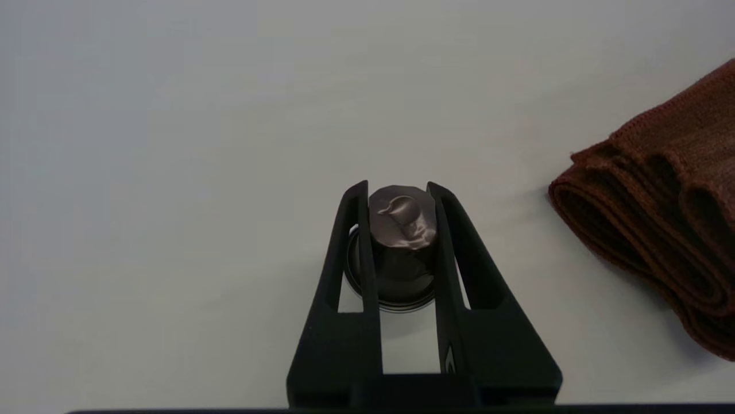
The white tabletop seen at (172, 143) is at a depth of 177 mm.
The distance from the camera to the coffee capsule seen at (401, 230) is 105 mm.
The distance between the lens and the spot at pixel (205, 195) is 165 mm.
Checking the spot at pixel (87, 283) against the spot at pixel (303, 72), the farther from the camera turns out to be the spot at pixel (303, 72).
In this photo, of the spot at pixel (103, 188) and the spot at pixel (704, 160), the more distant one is the spot at pixel (103, 188).
